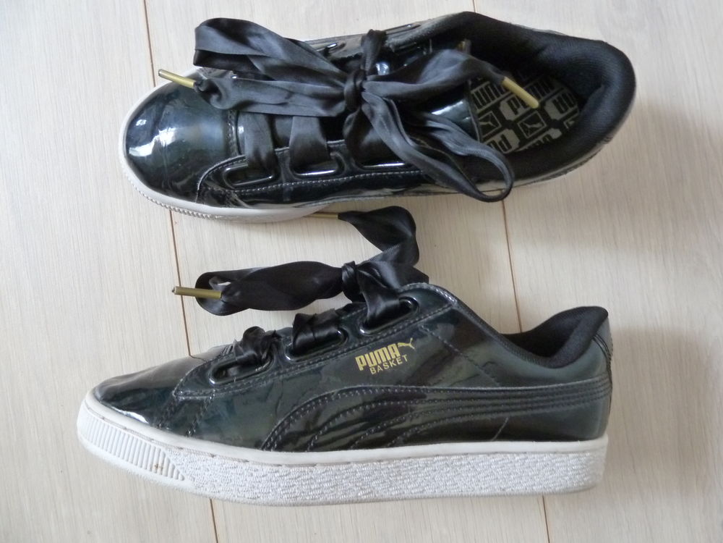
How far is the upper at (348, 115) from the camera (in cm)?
26.1
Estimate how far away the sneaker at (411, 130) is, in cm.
26.1
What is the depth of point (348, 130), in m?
0.211
